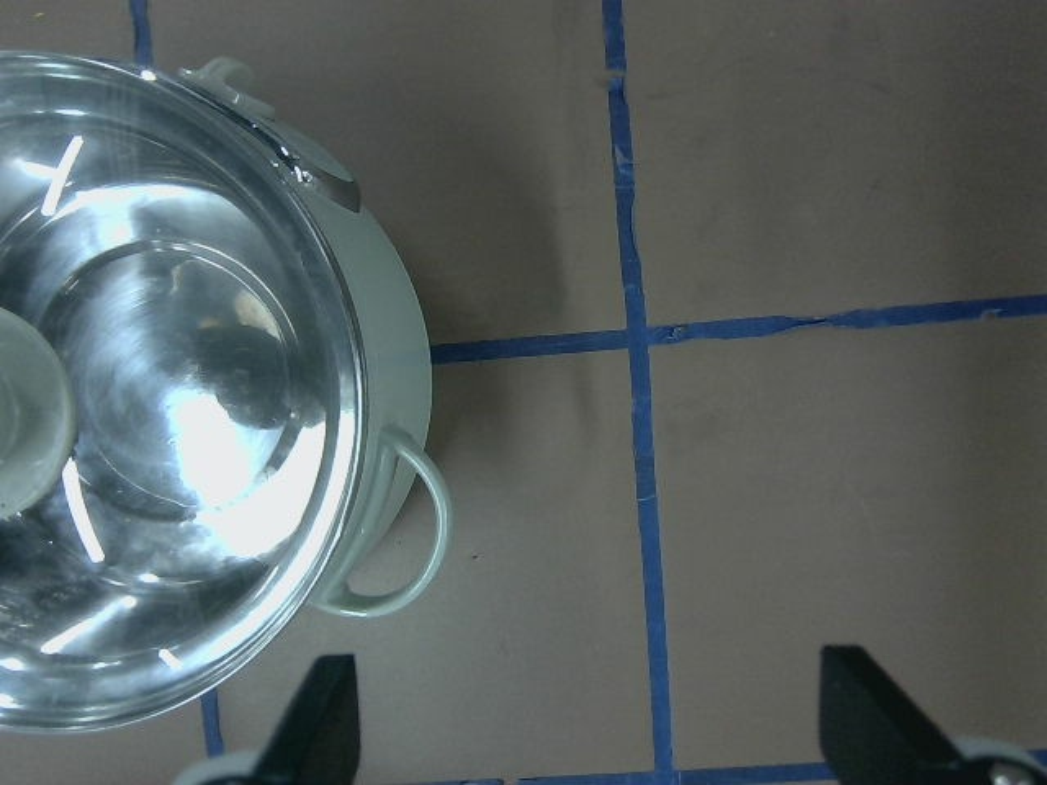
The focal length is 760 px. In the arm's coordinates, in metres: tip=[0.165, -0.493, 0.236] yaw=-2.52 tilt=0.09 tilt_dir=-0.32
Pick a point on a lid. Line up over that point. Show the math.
Lid: pixel (166, 257)
Spot straight below the gripper: (576, 497)
Error right in the image ≈ -0.184 m
Error up in the image ≈ 0.119 m
Image right, in the arm's axes = (cos(yaw), sin(yaw)) = (cos(-2.52), sin(-2.52)) = (-0.813, -0.582)
Image up, in the arm's axes = (-sin(yaw), cos(yaw)) = (0.582, -0.813)
Move = error right × image right + error up × image up = -0.184 × (-0.813, -0.582) + 0.119 × (0.582, -0.813) = (0.219, 0.010) m
Target = tip + move = (0.165, -0.493) + (0.219, 0.010) = (0.384, -0.483) m
Length of the move = √(0.219² + 0.010²) = 0.219 m
Lined up before the move (within 0.02 m)? 0.219 ≥ 0.02, so no
